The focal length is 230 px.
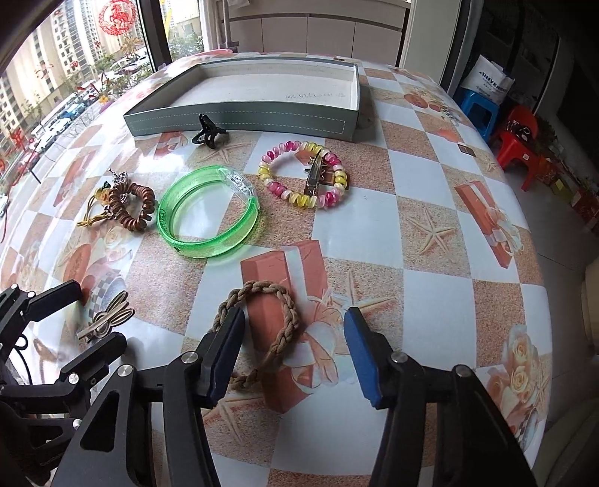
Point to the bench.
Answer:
[480,112]

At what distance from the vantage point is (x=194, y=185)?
0.171 metres

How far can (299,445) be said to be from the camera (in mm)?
92

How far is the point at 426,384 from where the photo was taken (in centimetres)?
6.4

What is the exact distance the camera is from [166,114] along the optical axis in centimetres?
19.8

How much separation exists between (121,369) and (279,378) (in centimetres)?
7.9

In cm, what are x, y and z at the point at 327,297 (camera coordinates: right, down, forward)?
(2.0, 2.4, 13.2)

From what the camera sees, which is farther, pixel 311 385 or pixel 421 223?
pixel 421 223

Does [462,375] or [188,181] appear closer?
[462,375]

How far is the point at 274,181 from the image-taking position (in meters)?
0.165

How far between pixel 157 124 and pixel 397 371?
1.052 feet

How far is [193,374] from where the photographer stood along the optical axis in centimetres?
7.0

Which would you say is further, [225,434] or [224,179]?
[224,179]

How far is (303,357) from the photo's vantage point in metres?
0.116

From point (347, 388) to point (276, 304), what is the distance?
63mm

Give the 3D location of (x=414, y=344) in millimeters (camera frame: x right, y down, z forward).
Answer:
(72, 53, 117)

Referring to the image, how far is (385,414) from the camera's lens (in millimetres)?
99

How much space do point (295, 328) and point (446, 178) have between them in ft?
0.666
